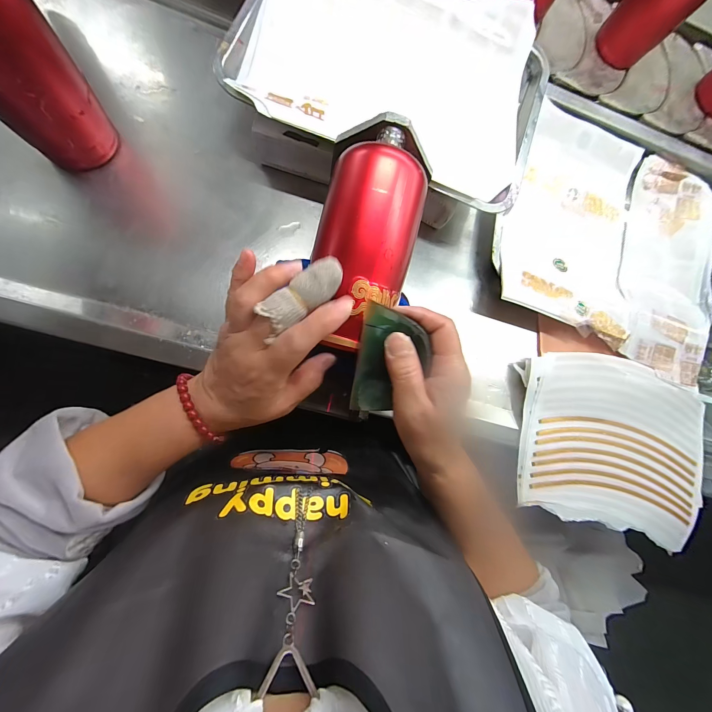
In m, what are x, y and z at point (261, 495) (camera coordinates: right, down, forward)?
(-0.069, 0.102, 0.221)

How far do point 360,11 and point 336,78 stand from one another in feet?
0.297

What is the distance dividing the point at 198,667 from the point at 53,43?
0.449 m

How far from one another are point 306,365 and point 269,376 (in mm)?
40

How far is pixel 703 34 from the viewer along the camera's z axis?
490mm

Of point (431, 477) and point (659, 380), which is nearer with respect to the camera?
point (431, 477)

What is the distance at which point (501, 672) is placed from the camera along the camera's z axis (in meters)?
0.168

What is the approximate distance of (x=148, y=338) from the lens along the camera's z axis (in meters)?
0.310

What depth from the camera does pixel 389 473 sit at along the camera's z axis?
32.0 cm

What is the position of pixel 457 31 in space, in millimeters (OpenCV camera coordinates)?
(128, -407, 379)

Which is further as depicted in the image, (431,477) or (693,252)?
(693,252)

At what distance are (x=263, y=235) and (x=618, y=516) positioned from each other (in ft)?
1.798

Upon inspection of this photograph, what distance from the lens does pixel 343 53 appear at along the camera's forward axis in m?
0.364

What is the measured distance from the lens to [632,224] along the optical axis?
0.445 meters

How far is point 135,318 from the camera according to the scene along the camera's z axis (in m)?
0.315

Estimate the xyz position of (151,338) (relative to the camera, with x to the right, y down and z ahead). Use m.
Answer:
(-0.210, -0.018, 0.310)

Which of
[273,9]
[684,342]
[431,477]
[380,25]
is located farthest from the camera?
[684,342]

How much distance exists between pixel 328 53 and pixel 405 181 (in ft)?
0.830

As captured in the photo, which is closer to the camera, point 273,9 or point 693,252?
point 273,9

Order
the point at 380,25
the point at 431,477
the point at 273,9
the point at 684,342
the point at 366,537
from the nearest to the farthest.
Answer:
the point at 366,537
the point at 431,477
the point at 273,9
the point at 380,25
the point at 684,342

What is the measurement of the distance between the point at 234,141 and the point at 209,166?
0.144 ft

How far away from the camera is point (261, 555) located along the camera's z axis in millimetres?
184

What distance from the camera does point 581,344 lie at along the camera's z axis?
1.326ft
